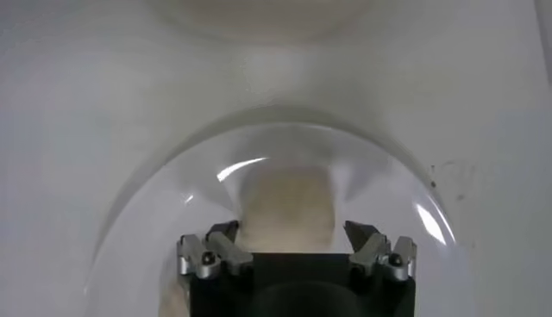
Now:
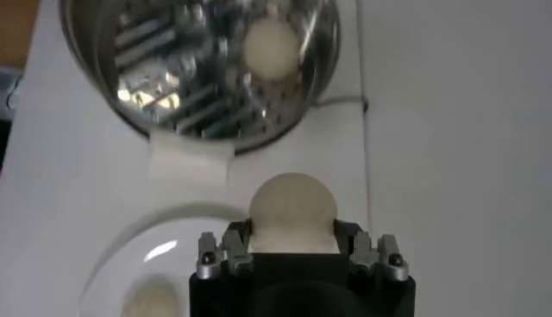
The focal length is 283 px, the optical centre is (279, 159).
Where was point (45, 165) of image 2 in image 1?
out of view
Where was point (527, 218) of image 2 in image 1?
out of view
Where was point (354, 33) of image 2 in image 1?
out of view
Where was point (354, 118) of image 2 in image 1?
out of view
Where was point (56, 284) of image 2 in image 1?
[26, 225]
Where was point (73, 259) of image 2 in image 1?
[45, 180]
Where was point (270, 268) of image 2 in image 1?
on the gripper
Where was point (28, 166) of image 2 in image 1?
out of view
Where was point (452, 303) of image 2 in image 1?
out of view
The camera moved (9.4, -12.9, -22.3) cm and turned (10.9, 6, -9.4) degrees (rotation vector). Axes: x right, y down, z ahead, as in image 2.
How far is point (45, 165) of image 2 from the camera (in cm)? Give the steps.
Same point in image 1: out of view, so can't triangulate
Depth by eye ≈ 45.4 cm
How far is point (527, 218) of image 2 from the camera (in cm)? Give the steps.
Same point in image 1: out of view, so can't triangulate
Depth by eye ≈ 47.4 cm
